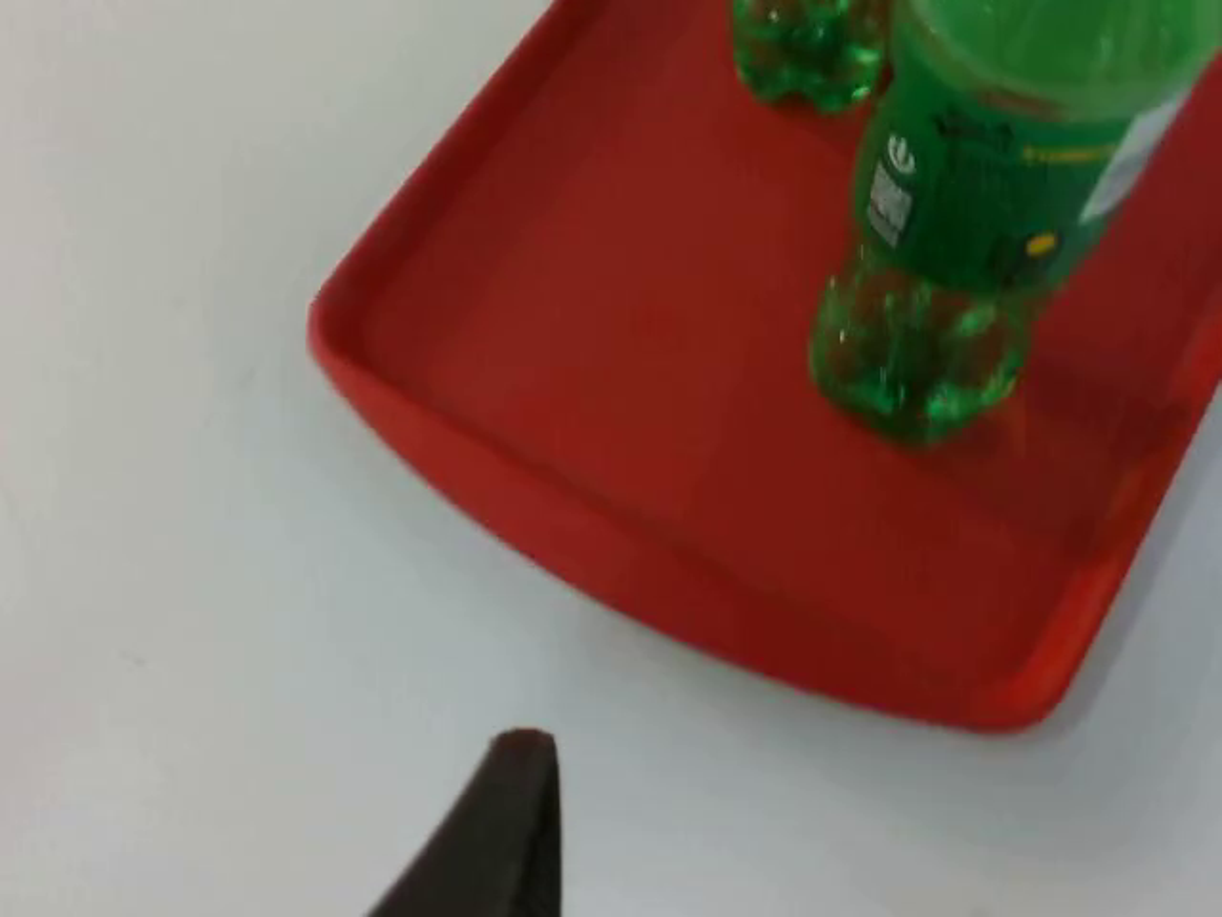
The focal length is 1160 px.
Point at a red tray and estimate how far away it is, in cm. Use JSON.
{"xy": [569, 316], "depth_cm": 37.7}
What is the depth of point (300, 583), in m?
0.351
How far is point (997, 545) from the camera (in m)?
0.343
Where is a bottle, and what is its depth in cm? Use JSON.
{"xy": [1024, 115], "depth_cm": 22.1}
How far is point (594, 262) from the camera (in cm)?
38.4
